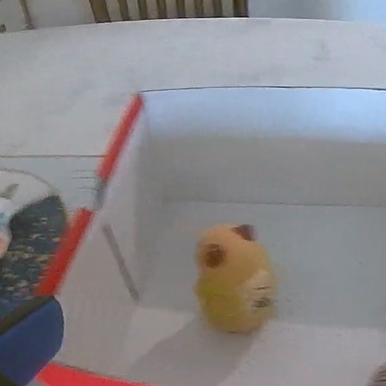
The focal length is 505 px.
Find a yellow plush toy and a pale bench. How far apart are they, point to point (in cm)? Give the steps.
Yellow plush toy: pixel (236, 285), depth ≈ 28.1 cm
Pale bench: pixel (171, 59), depth ≈ 60.3 cm
Offset across the image ≈ 22.3 cm
Depth offset = 60.3 - 28.1 = 32.2 cm
Distance = √(offset across the image² + depth offset²) = √(22.3² + 32.2²) = 39.2 cm
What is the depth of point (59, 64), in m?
0.636
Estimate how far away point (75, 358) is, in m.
0.256
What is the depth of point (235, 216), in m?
0.399
